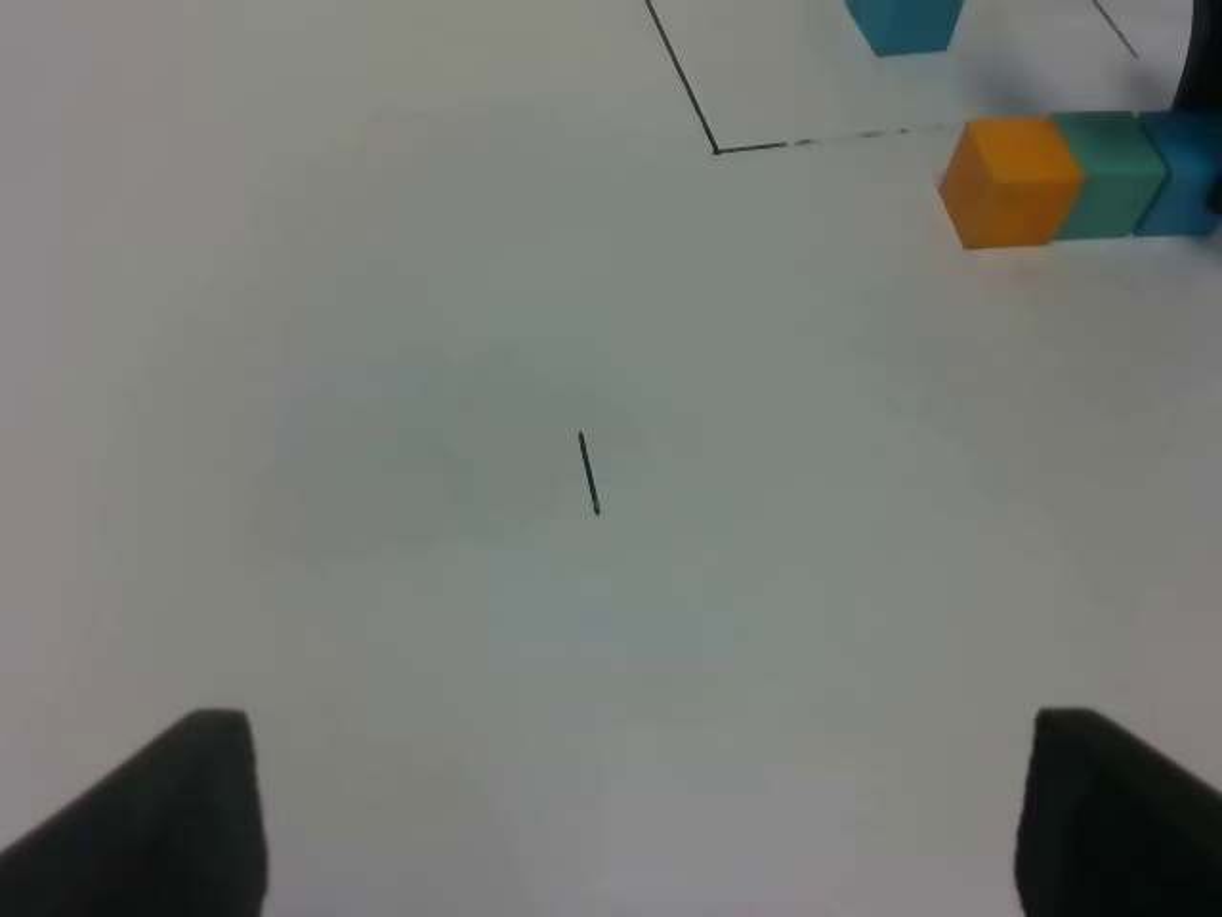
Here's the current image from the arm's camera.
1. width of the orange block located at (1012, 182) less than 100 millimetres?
yes
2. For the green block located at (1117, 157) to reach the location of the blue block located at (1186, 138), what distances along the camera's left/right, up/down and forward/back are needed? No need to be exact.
34 millimetres to the right, 11 millimetres up and 9 millimetres forward
